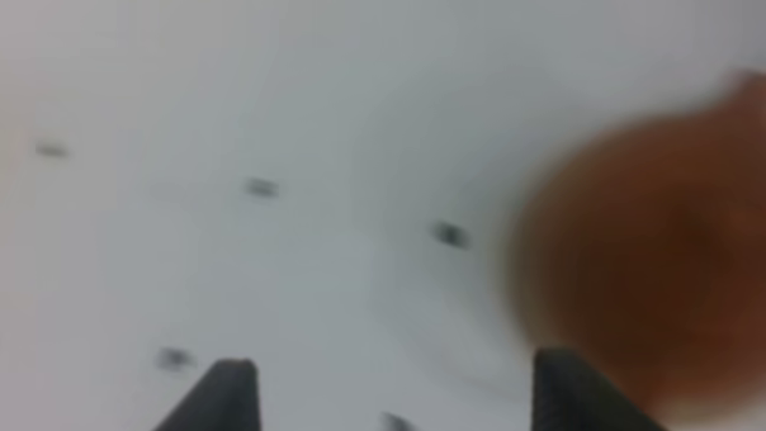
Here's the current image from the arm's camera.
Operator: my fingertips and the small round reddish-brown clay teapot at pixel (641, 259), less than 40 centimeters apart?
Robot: Yep.
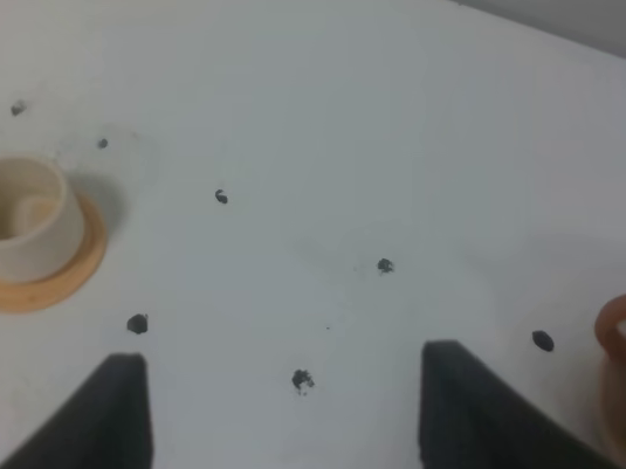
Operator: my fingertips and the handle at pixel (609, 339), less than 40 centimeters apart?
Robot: Yep.
